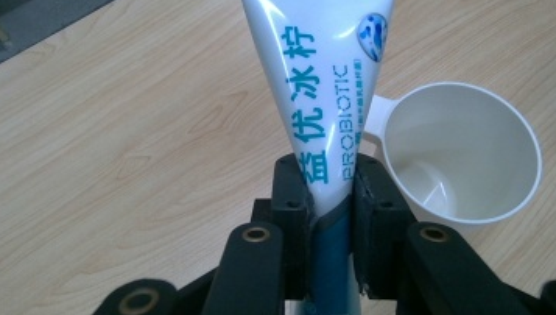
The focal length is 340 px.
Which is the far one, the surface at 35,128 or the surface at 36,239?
surface at 35,128
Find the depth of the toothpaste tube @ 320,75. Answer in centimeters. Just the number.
8.0
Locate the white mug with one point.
458,155
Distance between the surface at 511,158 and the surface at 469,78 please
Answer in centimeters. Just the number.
14.2
